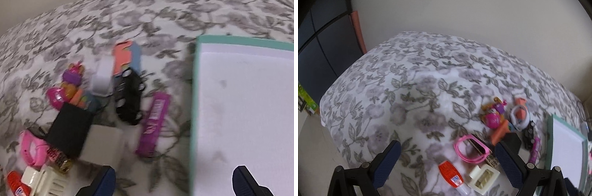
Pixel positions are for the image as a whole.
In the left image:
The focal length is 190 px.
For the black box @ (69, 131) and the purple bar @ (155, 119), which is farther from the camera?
The farther one is the purple bar.
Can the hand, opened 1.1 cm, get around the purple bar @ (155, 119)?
No
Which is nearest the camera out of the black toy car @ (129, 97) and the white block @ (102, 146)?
Looks like the white block.
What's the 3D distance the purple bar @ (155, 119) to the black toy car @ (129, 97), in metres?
I get 0.037 m.
